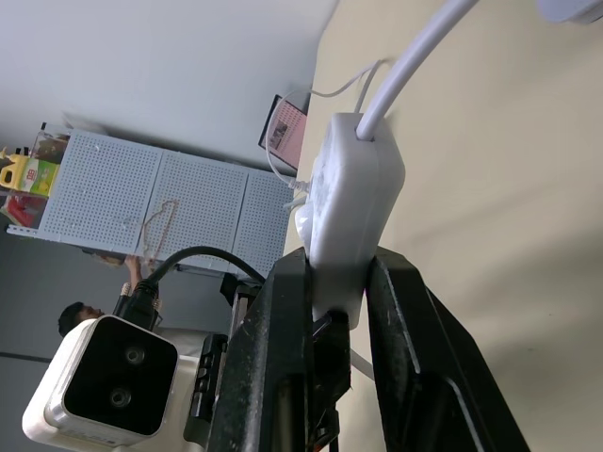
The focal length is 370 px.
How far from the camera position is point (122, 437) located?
0.469 ft

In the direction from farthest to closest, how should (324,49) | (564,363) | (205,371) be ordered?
(324,49), (205,371), (564,363)

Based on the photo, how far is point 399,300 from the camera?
6.9 centimetres

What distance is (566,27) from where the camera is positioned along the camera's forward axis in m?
0.16

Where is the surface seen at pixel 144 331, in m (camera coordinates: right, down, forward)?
(-0.069, 0.048, 0.168)

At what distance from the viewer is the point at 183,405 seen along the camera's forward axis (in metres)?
0.16

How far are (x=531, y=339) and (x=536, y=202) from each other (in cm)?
5.7

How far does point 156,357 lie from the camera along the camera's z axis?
0.545 feet

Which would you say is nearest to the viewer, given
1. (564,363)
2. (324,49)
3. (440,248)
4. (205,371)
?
(564,363)

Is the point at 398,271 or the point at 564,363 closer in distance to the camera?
the point at 398,271

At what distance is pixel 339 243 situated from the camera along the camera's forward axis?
8.0cm

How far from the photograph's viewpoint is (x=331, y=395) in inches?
4.25

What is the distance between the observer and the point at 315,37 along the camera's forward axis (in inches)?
32.99

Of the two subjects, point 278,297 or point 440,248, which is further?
point 440,248

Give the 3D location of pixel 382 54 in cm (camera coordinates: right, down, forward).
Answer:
(9.7, -19.6, 42.1)

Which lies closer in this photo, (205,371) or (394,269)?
(394,269)

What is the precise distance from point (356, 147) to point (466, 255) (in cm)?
14.5

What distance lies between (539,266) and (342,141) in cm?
12.1

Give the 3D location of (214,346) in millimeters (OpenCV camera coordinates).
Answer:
(-38, 55, 170)

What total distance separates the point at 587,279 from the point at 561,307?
0.01 m

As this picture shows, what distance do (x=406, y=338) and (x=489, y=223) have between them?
0.14 metres

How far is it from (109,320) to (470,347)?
0.483 feet

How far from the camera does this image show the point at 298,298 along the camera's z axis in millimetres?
68
